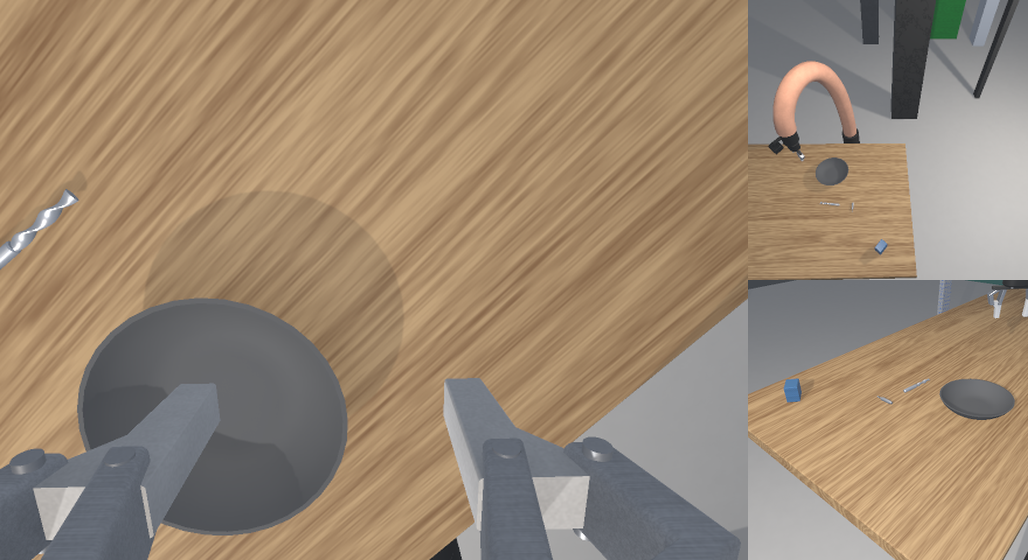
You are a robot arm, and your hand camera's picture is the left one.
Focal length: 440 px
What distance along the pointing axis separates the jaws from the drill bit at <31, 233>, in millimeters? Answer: 157 mm in the pointing direction.
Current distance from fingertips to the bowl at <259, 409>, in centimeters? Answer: roughly 19.8 cm
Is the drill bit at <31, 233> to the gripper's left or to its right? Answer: Hmm, left.
